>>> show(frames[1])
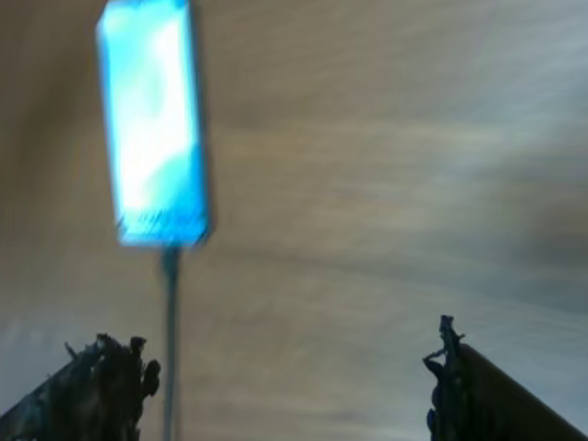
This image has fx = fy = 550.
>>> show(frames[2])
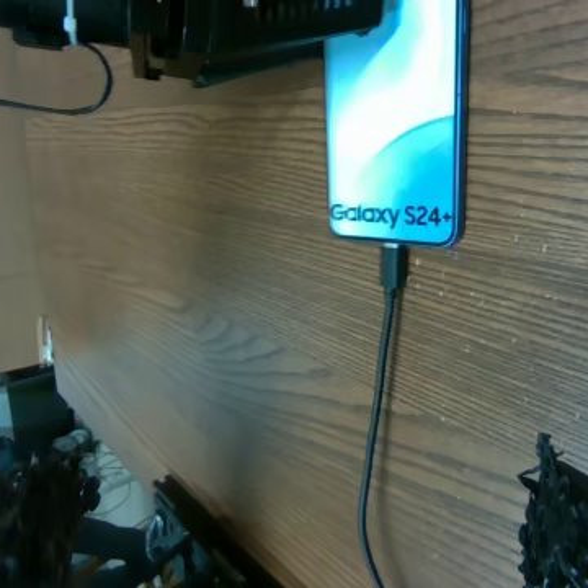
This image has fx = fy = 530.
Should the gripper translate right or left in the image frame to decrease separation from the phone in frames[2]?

right

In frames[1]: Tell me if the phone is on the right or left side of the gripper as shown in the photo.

left

